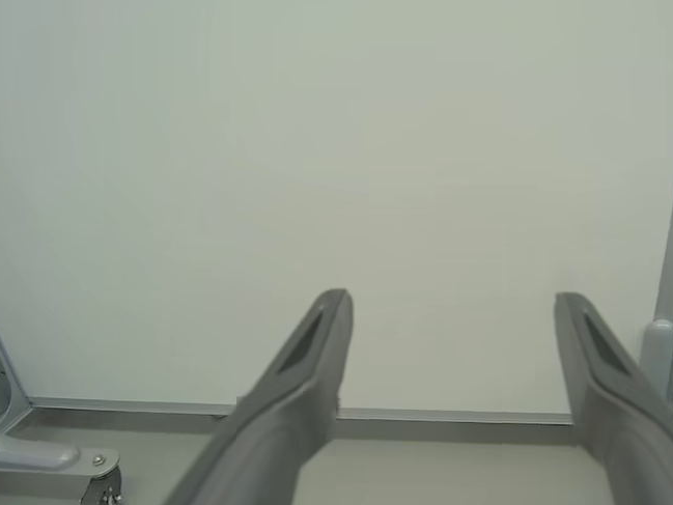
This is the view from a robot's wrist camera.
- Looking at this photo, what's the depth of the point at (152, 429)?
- 90.2 cm
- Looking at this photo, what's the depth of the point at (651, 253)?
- 56.3 cm
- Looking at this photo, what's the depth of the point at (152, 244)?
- 72.5 cm
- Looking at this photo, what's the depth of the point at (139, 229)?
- 72.0 cm
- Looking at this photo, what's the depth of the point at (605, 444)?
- 7.6 cm
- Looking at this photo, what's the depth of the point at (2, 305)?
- 82.8 cm
